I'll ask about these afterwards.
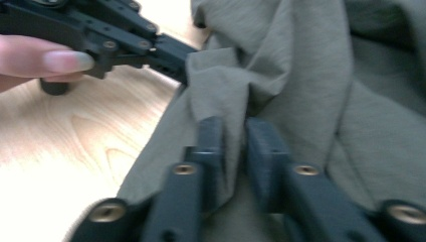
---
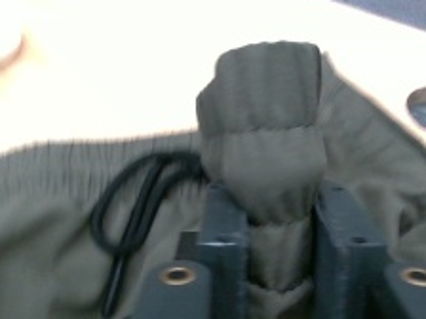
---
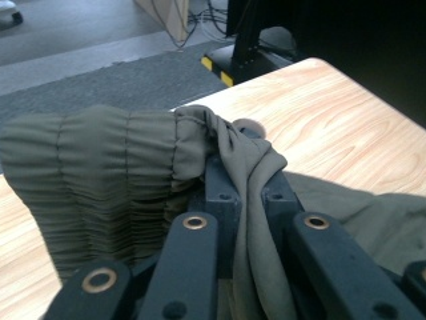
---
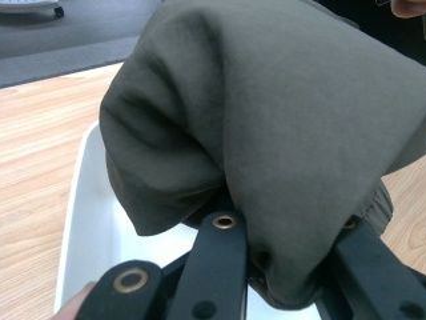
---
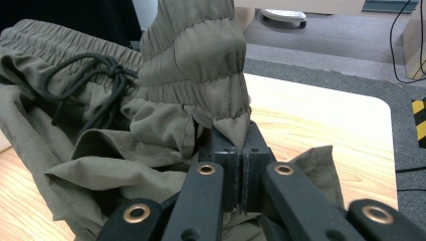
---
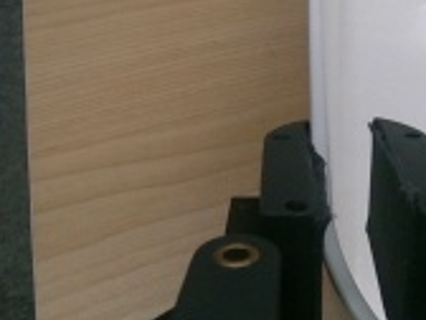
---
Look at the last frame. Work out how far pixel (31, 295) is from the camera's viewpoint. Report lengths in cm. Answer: 85.3 centimeters
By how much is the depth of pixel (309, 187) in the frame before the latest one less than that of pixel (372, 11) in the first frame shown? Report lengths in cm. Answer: 9.8 centimeters
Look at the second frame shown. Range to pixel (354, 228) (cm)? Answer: 8.0 centimeters
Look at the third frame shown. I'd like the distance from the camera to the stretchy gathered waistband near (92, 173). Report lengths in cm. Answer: 9.7 centimeters
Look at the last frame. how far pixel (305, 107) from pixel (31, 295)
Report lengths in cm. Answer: 73.1 centimeters
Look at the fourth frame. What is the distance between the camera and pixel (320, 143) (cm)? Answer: 6.7 centimeters
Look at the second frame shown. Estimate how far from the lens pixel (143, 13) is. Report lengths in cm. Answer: 36.4 centimeters
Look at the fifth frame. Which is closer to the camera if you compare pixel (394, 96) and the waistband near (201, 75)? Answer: The waistband near (201, 75)
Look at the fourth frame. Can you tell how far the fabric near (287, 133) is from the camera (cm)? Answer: 6.9 centimeters
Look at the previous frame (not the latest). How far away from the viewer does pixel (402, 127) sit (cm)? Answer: 104.9 centimeters
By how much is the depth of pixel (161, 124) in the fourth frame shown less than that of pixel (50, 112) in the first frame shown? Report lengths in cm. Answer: 11.2 centimeters
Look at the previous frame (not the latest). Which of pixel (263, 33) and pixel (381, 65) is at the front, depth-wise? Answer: Pixel (381, 65)
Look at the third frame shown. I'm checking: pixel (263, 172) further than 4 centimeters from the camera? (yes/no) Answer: Yes
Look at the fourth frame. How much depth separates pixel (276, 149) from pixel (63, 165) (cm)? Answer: 26.7 centimeters
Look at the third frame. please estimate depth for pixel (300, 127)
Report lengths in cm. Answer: 41.0 centimeters
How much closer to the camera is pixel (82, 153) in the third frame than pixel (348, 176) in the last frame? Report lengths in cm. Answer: 10.9 centimeters
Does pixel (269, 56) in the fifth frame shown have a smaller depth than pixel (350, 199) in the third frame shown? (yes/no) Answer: No
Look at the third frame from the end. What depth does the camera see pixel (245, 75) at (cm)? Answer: 7.1 centimeters
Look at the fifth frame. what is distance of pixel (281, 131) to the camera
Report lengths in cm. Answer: 35.9 centimeters
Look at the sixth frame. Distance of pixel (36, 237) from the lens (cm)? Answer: 20.2 centimeters
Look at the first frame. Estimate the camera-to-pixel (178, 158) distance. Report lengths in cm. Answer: 12.3 centimeters
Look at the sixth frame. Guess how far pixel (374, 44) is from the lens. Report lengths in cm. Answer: 24.3 centimeters
